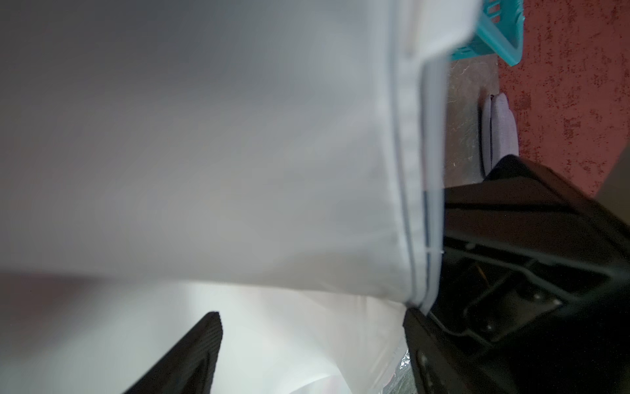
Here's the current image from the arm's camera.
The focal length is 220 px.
- At what distance from the camera does the spot at (114, 347) appear?
- 11.4 centimetres.
- How far does the camera sit from the spot at (510, 302)?
- 7.2 centimetres.
- Which sits in front relative to the camera, the spot at (400, 321) or the spot at (143, 381)?
- The spot at (143, 381).
- Is the spot at (566, 236) more distant from the camera than 3.5 centimetres? Answer yes or no.
- Yes.
- Tell me the distance from the viewpoint to the spot at (555, 296).
- 6.4 centimetres.
- What depth does the camera see the spot at (416, 377) at?
- 8.6 centimetres.
- The spot at (566, 236) and the spot at (510, 302): distance?
- 2.5 centimetres.
